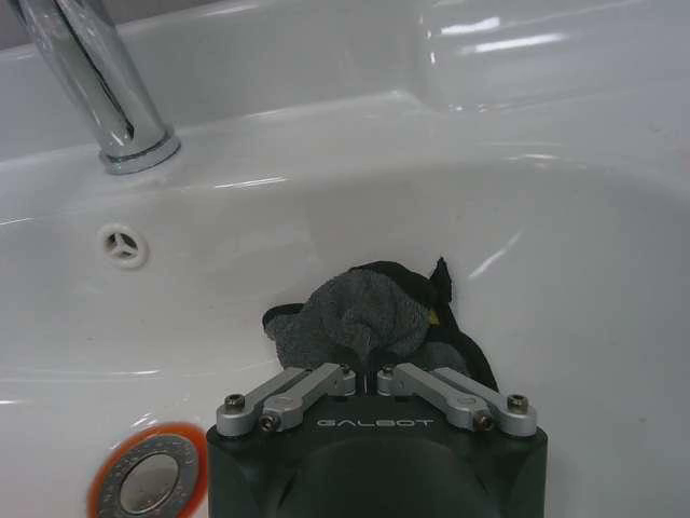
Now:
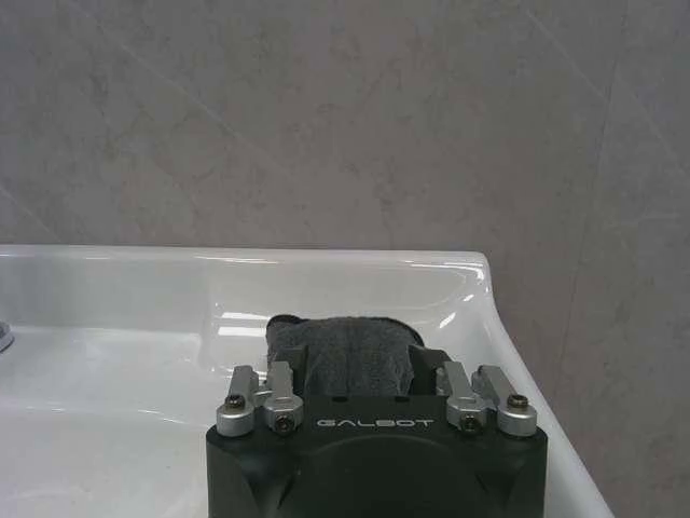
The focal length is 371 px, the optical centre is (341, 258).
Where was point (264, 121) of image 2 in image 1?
out of view
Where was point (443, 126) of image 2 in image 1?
out of view
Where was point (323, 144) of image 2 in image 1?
out of view
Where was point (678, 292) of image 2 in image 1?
out of view
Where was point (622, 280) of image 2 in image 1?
out of view
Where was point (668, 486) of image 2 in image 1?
out of view
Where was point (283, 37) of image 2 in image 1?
out of view
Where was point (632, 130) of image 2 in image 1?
out of view
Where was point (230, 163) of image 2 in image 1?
out of view
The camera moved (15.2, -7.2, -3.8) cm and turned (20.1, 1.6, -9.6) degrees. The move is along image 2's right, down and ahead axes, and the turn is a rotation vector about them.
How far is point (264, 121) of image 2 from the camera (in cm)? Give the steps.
In image 1: out of view, so can't triangulate
Depth by eye ≈ 30.1 cm
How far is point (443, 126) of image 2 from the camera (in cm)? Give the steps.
In image 1: out of view, so can't triangulate
Depth by eye ≈ 29.1 cm
